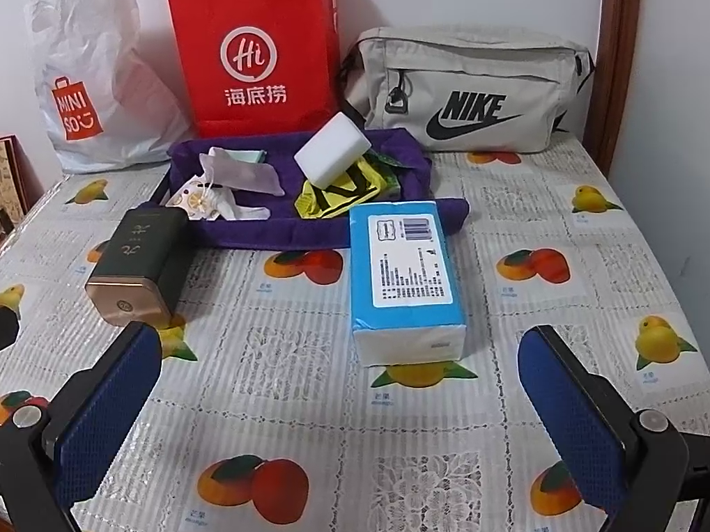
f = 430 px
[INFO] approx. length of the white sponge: 8.2 centimetres.
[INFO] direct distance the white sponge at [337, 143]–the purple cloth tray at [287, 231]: 11.6 centimetres.
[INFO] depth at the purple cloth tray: 45.9 centimetres.
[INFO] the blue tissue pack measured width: 8.7 centimetres.
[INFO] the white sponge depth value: 48.9 centimetres.
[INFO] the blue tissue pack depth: 32.2 centimetres.
